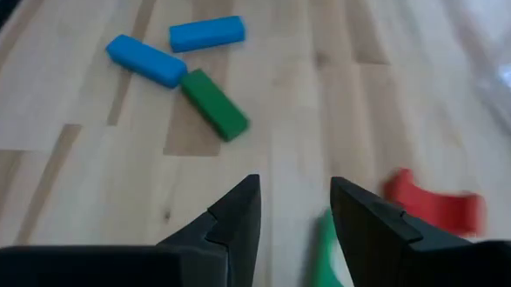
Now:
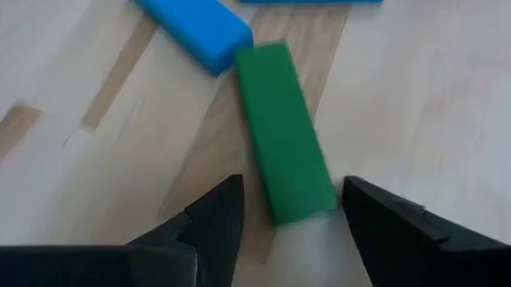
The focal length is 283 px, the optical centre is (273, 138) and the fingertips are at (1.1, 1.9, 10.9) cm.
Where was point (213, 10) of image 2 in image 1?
[164, 58]
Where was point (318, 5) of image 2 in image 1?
[214, 47]
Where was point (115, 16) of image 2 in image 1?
[104, 71]
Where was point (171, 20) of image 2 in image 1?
[143, 66]
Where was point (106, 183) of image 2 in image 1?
[132, 146]
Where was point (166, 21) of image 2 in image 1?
[138, 67]
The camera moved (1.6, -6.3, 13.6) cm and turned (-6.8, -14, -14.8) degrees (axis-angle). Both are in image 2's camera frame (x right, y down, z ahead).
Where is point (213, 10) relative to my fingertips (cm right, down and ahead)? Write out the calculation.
Match in image 1: (164, 58)
Lens distortion: small
With the camera's turn undone = (164, 58) rotated by (6.8, 14, 14.8) degrees = (262, 9)
Shift in x = 262 − 213 = 49 px
Pixels from centre = 262 − 273 = -11 px
Depth = (focal length × move right − pixels from centre × move ahead) ÷ shift = (283 × 1.6 − (-11) × 13.6) ÷ 49 = (452.8 − (-149.6)) ÷ 49 = 602.4 ÷ 49 = 12.3 cm
Right of the camera = (x − centre x) × depth ÷ focal length = (213 − 273) × 12.3 ÷ 283 = -2.6 cm
Down from the camera = (y − centre y) × depth ÷ focal length = (10 − 138) × 12.3 ÷ 283 = -5.6 cm
Offset = (right, down, depth) − fingertips = (-2.6, -5.6, 12.3) − (1.1, 1.9, 10.9) = (-3.7, -7.5, 1.4) cm
Is that point where the fingertips would close? no
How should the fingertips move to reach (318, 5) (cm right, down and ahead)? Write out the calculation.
Match in image 1: (214, 47)
Lens distortion: small
With the camera's turn undone = (214, 47) rotated by (6.8, 14, 14.8) degrees = (313, 6)
Shift in x = 313 − 318 = -5 px, too small to triangulate
Depth ≈ 14.7 cm
Right of the camera = (x − centre x) × depth ÷ focal length = (318 − 273) × 14.7 ÷ 283 = 2.3 cm
Down from the camera = (y − centre y) × depth ÷ focal length = (5 − 138) × 14.7 ÷ 283 = -6.9 cm
Offset = (right, down, depth) − fingertips = (2.3, -6.9, 14.7) − (1.1, 1.9, 10.9) = (1.2, -8.8, 3.8) cm
Is that point where the fingertips would close? no
